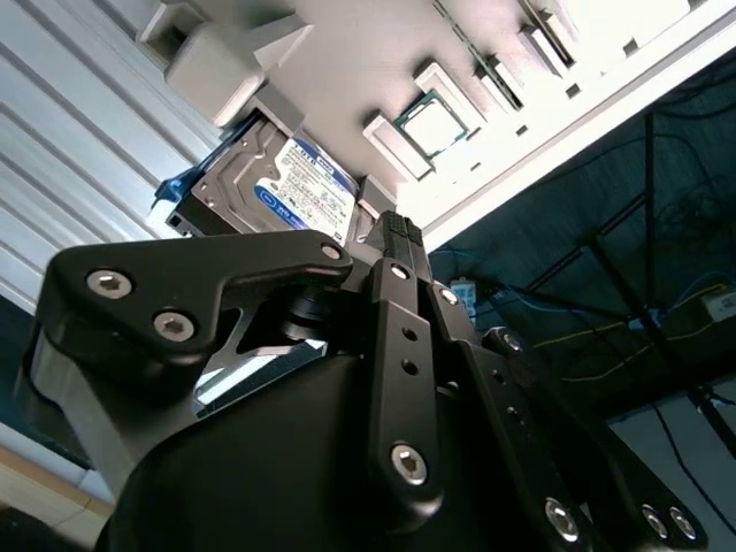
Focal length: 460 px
distance from camera to the point at (x=335, y=155)?
Answer:
329 mm
how far away is the point at (x=335, y=155) from the point at (x=615, y=177)
Answer:
1058 mm
Of the two, the point at (x=91, y=454) and the point at (x=338, y=159), which is closest to the camera?
Answer:
the point at (x=91, y=454)
What's the range from the camera to the point at (x=375, y=148)?
Answer:
325 mm
What is the depth value of the point at (x=284, y=104)?
Answer:
302 mm
Report the depth value at the point at (x=615, y=177).
Answer:
1145 mm
Let me check the distance from the point at (x=375, y=148) to the point at (x=338, y=159).
Answer:
28 mm
What's the z-distance of the point at (x=627, y=299) from the camera?
Answer:
1040 mm
